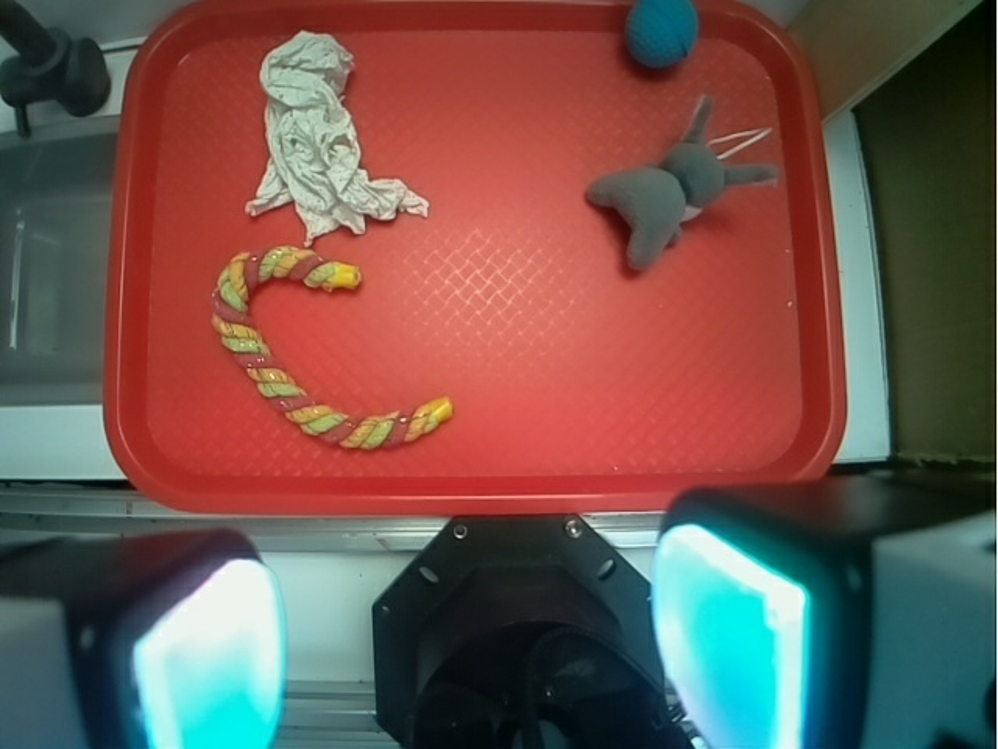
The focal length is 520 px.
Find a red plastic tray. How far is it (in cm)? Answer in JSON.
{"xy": [468, 451], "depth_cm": 29.7}
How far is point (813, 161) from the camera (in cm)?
29.1
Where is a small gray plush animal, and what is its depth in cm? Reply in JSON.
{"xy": [665, 197], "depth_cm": 26.9}
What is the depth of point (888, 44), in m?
0.237
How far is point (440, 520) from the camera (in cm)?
29.9
